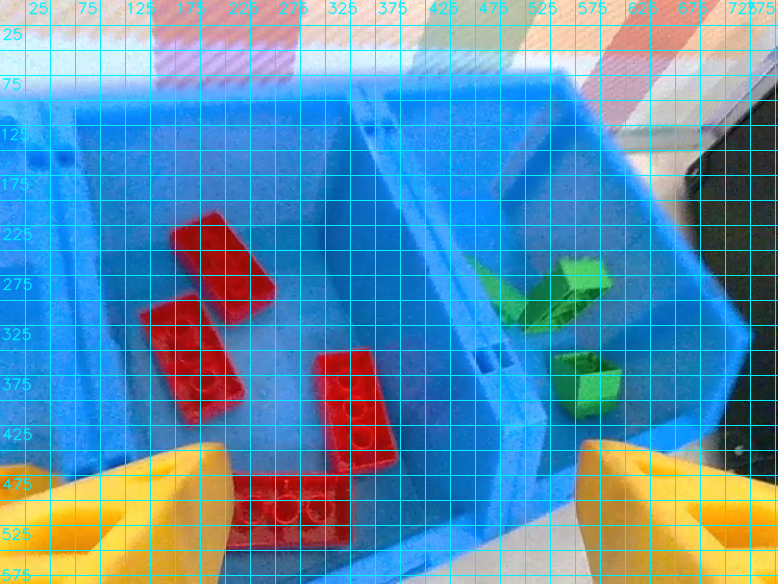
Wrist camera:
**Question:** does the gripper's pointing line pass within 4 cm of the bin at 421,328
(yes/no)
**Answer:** No

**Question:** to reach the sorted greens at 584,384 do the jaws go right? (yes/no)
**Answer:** Yes

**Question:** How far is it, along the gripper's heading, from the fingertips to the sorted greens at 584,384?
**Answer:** 21.2 cm

